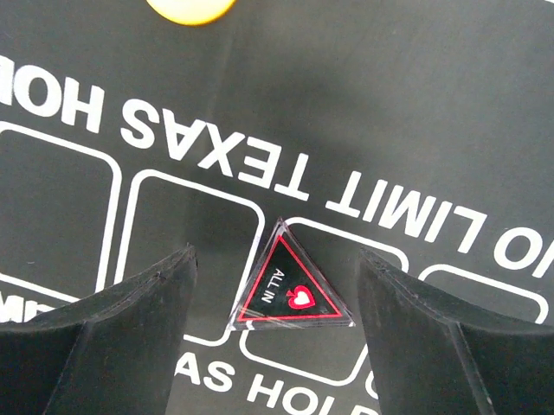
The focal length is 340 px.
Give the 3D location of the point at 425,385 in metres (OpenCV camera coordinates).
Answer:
(0.035, 0.041, 0.079)

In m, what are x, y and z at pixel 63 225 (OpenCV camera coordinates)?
(-0.118, 0.008, 0.186)

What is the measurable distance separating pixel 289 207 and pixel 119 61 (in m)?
0.107

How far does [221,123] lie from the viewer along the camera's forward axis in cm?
16.3

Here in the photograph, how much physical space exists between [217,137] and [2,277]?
15.8 centimetres

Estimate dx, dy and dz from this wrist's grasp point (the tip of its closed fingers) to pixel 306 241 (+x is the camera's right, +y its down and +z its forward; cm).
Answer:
(1.7, -0.4, 2.9)

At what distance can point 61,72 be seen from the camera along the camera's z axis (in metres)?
0.162

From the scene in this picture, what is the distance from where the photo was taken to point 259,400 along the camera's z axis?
0.212 meters

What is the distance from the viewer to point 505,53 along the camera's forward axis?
0.475 feet

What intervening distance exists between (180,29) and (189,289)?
0.115 metres

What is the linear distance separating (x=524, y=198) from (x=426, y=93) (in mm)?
71

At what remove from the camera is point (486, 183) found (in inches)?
6.36

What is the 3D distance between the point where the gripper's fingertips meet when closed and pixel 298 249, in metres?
0.029

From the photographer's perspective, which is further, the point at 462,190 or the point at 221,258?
the point at 221,258

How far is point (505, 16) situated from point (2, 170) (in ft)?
0.831

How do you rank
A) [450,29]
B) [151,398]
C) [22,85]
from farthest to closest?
[22,85] → [450,29] → [151,398]

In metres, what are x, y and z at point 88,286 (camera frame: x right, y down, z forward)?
(-0.110, 0.044, 0.197)

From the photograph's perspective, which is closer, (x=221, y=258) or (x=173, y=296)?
(x=173, y=296)

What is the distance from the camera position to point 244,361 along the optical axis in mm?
204

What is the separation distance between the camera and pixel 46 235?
7.43 inches

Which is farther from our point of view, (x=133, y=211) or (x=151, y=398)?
(x=133, y=211)

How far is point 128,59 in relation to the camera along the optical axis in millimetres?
158

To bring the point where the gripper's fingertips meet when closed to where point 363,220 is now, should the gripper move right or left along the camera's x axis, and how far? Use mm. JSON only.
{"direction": "right", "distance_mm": 45}

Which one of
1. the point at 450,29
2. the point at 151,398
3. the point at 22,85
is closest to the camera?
the point at 151,398

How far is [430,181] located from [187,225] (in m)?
0.125

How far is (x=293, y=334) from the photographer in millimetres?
195

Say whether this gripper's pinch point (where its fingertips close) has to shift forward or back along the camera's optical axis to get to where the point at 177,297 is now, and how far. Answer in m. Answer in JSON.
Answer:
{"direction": "back", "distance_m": 0.026}
